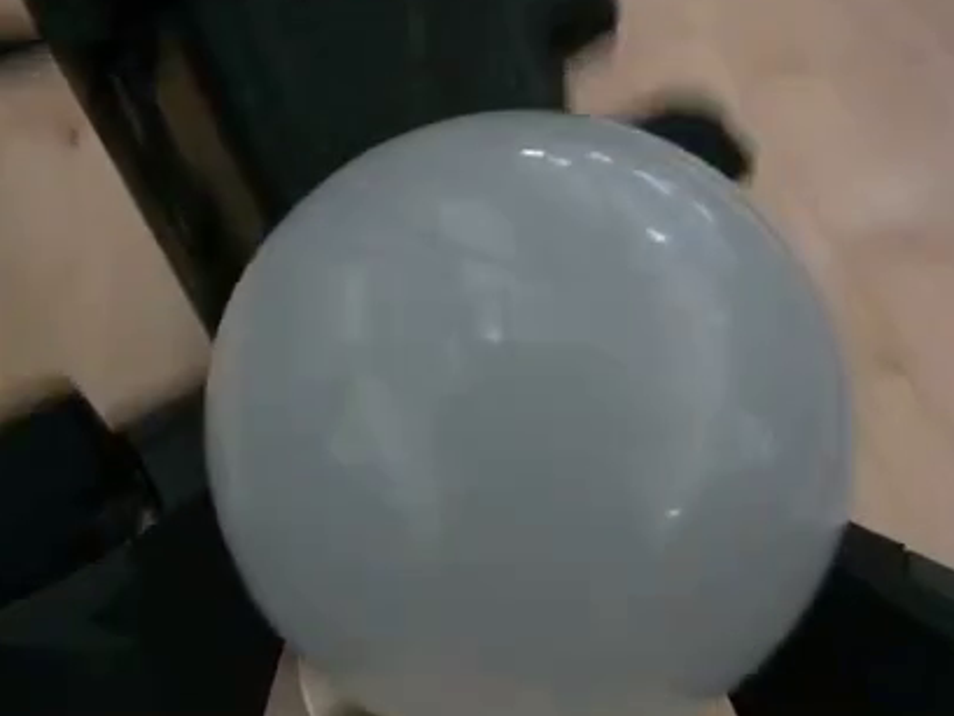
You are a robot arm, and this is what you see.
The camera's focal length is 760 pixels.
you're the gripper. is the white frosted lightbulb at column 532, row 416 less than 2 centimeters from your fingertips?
no
